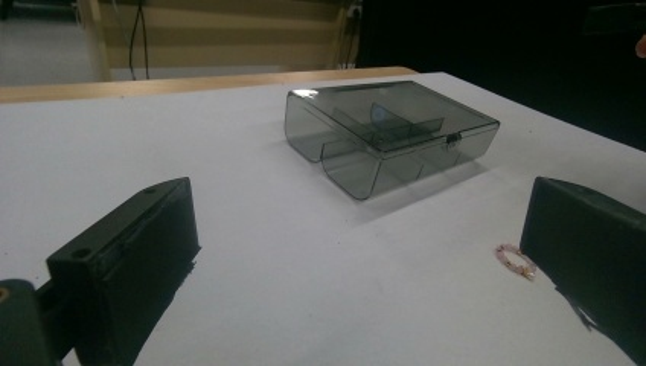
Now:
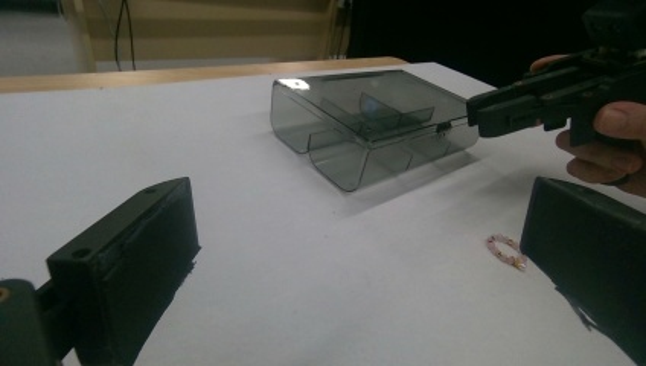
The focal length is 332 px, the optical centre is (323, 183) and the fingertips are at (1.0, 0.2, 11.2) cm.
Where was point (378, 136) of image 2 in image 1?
[390, 146]
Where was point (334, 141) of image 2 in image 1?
[346, 150]
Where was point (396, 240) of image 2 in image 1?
[407, 248]
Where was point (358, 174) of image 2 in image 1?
[370, 183]
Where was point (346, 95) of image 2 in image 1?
[358, 105]
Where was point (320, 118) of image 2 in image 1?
[332, 127]
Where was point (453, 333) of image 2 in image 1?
[462, 339]
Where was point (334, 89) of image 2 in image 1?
[346, 99]
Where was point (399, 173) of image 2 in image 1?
[410, 182]
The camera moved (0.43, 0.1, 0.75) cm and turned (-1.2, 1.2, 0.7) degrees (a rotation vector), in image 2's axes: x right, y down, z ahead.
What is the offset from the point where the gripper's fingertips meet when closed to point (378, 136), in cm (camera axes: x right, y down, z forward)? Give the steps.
In image 1: (390, 146)
Lens distortion: small
Corrected for the turn = (390, 146) rotated by (1.2, -1.2, -0.7) degrees = (382, 138)
Shift in x = 382 - 378 = 4 px, too small to triangulate
Depth by eye ~ 23.6 cm
Right of the camera = (x - centre x) * depth / focal length = (378 - 323) * 23.6 / 332 = 3.9 cm
Down from the camera = (y - centre y) * depth / focal length = (136 - 183) * 23.6 / 332 = -3.3 cm
Offset = (right, down, depth) - fingertips = (3.9, -3.3, 23.6) - (1.0, 0.2, 11.2) = (2.9, -3.5, 12.4) cm
Would closing now pinch that exact spot? no
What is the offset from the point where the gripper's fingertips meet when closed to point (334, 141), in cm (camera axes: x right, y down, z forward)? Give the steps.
In image 1: (346, 150)
Lens distortion: small
Corrected for the turn = (346, 150) rotated by (1.2, -1.2, -0.7) degrees = (339, 143)
Shift in x = 339 - 334 = 5 px, too small to triangulate
Depth by eye ~ 24.8 cm
Right of the camera = (x - centre x) * depth / focal length = (334 - 323) * 24.8 / 332 = 0.8 cm
Down from the camera = (y - centre y) * depth / focal length = (141 - 183) * 24.8 / 332 = -3.1 cm
Offset = (right, down, depth) - fingertips = (0.8, -3.1, 24.8) - (1.0, 0.2, 11.2) = (-0.2, -3.3, 13.6) cm
Would closing now pinch that exact spot? no
